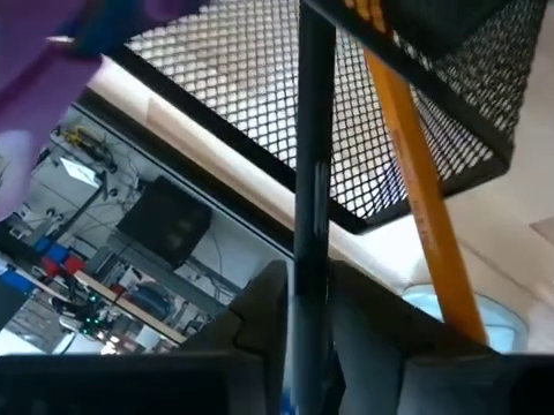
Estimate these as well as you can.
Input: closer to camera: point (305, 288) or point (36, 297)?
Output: Between point (36, 297) and point (305, 288), the nearer to the camera turns out to be point (305, 288).
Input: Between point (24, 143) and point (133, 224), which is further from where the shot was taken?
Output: In terms of distance to the camera, between point (133, 224) and point (24, 143) the larger belongs to point (133, 224).
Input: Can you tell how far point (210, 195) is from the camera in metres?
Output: The depth at point (210, 195) is 0.35 m.
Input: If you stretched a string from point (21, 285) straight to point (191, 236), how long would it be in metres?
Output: The distance from point (21, 285) to point (191, 236) is 1.22 m.
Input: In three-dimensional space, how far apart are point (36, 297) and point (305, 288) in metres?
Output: The estimated distance from point (305, 288) to point (36, 297) is 3.10 m.
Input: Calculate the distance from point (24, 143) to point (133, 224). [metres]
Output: The segment joining point (24, 143) and point (133, 224) has a length of 2.33 m.
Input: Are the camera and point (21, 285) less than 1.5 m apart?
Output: No.
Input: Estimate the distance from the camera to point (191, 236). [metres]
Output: The estimated depth of point (191, 236) from the camera is 2.35 m.
